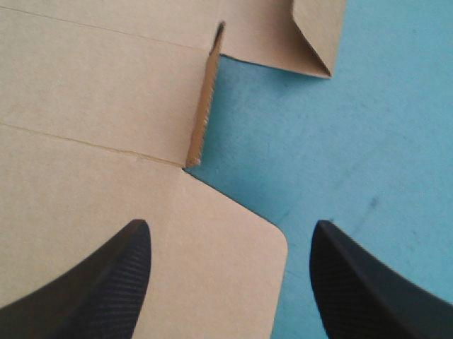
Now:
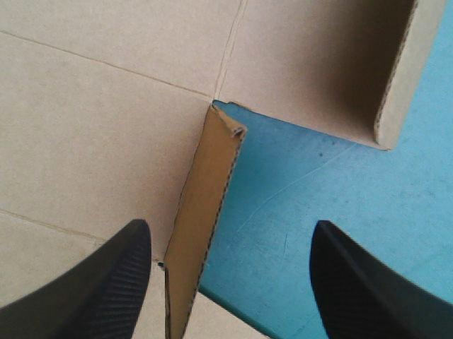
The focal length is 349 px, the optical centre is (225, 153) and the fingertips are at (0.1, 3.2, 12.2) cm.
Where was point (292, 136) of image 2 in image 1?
[265, 75]
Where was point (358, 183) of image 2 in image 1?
[313, 103]
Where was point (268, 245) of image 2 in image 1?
[257, 152]
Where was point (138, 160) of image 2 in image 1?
[164, 98]
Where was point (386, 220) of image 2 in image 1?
[335, 127]
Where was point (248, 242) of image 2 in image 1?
[243, 152]
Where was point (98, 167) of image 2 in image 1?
[136, 104]
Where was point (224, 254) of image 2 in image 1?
[228, 162]
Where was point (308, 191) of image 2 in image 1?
[280, 111]
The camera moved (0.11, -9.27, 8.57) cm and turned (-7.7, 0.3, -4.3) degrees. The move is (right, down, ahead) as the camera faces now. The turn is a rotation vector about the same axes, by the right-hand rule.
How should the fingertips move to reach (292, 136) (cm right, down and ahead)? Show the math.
Same point in image 1: (265, 75)
Lens distortion: small
With the camera's turn undone = (265, 75) rotated by (7.7, -0.3, 4.3) degrees = (272, 27)
Disparity in y = 27 - 136 = -109 px
Pixels from centre = 27 - 153 = -126 px
Depth = (focal length * move down - pixels from centre * move ahead) / disparity = (349 * (-9.27) - (-126) * 8.57) / (-109) = (-3235.23 - (-1079.82)) / (-109) = -2155.41 / (-109) = 19.8 cm
Right of the camera = (x - centre x) * depth / focal length = (292 - 225) * 19.8 / 349 = 3.8 cm
Down from the camera = (y - centre y) * depth / focal length = (136 - 153) * 19.8 / 349 = -1.0 cm
From the fingertips = (right, down, depth) - fingertips = (3.8, -1.0, 19.8) - (0.1, 3.2, 12.2) = (3.7, -4.2, 7.6) cm
If I closed now, would that point be between the fingertips? no
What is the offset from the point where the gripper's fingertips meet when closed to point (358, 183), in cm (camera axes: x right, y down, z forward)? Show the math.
Same point in image 1: (313, 103)
Lens distortion: small
With the camera's turn undone = (313, 103) rotated by (7.7, -0.3, 4.3) degrees = (319, 61)
Disparity in y = 61 - 183 = -122 px
Pixels from centre = 61 - 153 = -92 px
Depth = (focal length * move down - pixels from centre * move ahead) / disparity = (349 * (-9.27) - (-92) * 8.57) / (-122) = (-3235.23 - (-788.44)) / (-122) = -2446.79 / (-122) = 20.1 cm
Right of the camera = (x - centre x) * depth / focal length = (358 - 225) * 20.1 / 349 = 7.7 cm
Down from the camera = (y - centre y) * depth / focal length = (183 - 153) * 20.1 / 349 = 1.7 cm
From the fingertips = (right, down, depth) - fingertips = (7.7, 1.7, 20.1) - (0.1, 3.2, 12.2) = (7.6, -1.5, 7.9) cm
If I closed now, would that point be between the fingertips? no
